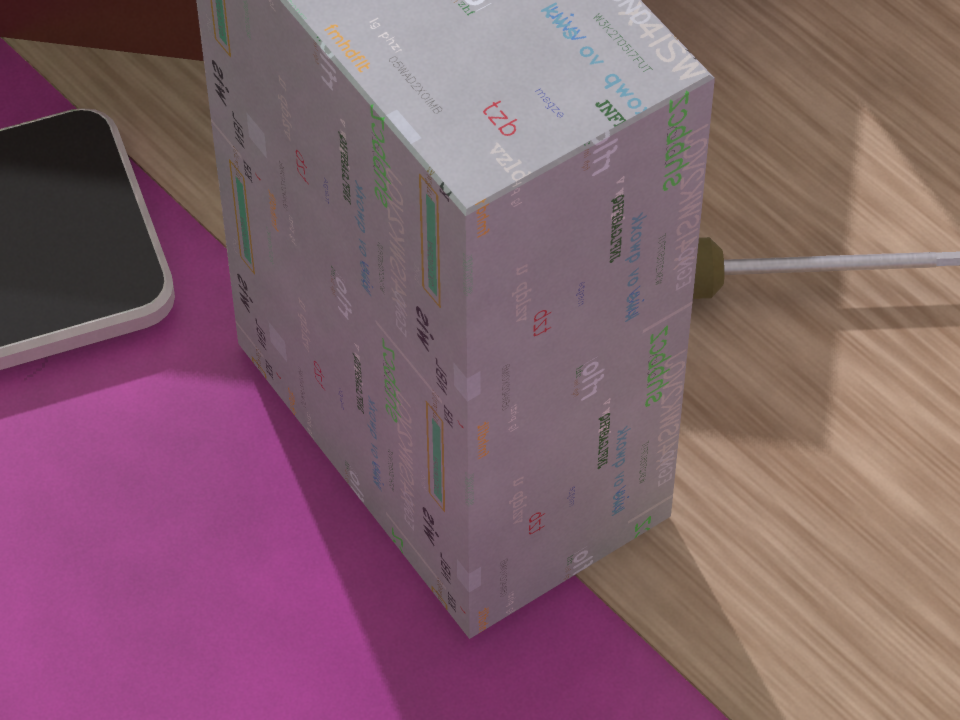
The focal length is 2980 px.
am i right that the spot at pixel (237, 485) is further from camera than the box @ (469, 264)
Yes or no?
yes
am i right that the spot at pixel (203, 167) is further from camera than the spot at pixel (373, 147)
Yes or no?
yes
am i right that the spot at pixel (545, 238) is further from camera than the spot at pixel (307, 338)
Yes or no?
no
